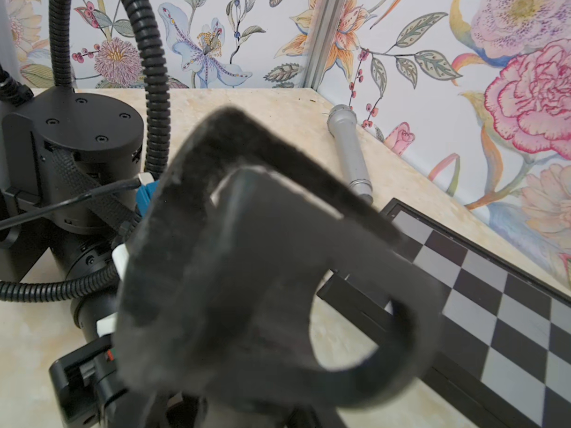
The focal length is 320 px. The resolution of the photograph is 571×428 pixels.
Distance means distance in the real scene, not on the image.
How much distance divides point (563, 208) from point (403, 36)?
12.91 inches

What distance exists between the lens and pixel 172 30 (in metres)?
0.557

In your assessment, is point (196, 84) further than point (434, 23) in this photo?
Yes

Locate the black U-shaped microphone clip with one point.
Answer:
(272,282)

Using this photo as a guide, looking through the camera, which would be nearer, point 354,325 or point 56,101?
point 56,101

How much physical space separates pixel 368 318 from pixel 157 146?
23.0cm

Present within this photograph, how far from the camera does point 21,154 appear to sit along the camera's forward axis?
0.473 feet

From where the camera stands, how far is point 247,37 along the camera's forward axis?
633mm

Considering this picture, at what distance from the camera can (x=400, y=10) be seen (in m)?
0.569

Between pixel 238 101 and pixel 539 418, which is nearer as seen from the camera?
pixel 539 418

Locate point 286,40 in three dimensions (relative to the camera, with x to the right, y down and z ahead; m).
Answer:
(-0.003, -0.348, 0.677)

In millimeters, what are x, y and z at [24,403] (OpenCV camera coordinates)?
(-172, 117, 183)

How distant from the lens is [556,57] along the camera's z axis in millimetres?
430

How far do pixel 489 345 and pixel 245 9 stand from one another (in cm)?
61.1

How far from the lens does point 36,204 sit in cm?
15.3

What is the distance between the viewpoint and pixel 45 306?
0.226 m

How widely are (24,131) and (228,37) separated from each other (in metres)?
0.557

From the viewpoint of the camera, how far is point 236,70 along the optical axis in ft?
2.168
